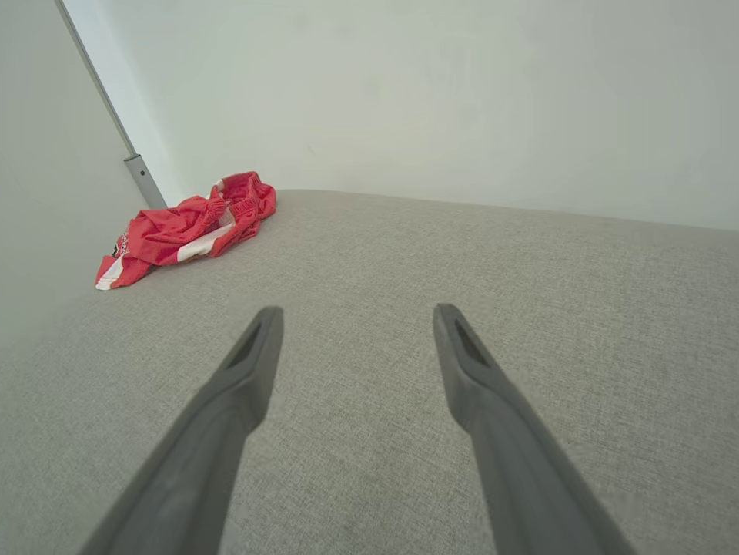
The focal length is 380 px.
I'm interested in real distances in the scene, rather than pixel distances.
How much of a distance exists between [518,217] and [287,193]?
1.160ft

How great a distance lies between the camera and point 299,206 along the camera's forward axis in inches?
19.92

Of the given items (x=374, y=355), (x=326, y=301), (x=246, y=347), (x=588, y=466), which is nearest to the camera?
(x=246, y=347)

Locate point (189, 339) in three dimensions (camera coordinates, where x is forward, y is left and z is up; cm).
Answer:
(30.4, 14.7, -5.0)

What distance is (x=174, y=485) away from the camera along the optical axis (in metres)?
0.059

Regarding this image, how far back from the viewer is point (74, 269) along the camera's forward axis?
0.919 metres

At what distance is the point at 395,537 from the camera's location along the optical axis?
0.155 m

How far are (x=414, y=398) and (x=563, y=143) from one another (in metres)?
0.429

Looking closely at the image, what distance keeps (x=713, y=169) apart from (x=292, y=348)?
48.8cm

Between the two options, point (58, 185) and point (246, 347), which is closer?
point (246, 347)

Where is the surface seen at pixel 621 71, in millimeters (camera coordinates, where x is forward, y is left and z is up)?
(417, -276, 225)

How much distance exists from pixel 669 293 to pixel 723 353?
0.178ft

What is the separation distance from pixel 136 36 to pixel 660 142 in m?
1.035

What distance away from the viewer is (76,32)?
33.87 inches

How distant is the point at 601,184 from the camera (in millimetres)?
485

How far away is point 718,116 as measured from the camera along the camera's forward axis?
0.386m

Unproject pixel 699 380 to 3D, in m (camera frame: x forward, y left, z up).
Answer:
(0.178, -0.165, -0.051)

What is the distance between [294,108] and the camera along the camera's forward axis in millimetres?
715

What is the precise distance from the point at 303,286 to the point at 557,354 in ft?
0.663

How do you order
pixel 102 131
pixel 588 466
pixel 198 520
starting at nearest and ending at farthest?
pixel 198 520, pixel 588 466, pixel 102 131

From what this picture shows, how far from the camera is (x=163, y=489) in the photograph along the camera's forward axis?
5.8 cm

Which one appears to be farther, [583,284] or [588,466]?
[583,284]

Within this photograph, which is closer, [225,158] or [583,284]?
[583,284]
